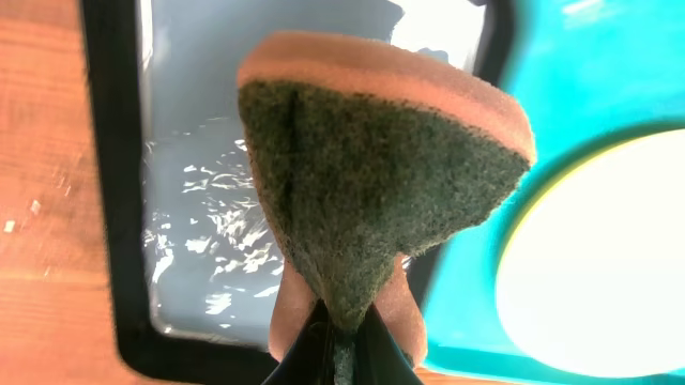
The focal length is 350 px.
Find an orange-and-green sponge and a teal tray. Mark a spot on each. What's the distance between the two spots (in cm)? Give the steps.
Orange-and-green sponge: at (374, 170), depth ≈ 8.3 cm
Teal tray: at (599, 96), depth ≈ 19.2 cm
Gap in the image plane ≈ 14.4 cm
Depth gap = 19.2 − 8.3 = 10.9 cm
Distance = √(gap in the image plane² + depth gap²) = √(14.4² + 10.9²) = 18.1 cm
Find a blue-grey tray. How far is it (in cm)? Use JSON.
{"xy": [193, 193], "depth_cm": 21.6}
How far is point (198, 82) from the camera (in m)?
0.188
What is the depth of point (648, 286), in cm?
24.3
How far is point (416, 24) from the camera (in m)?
0.175
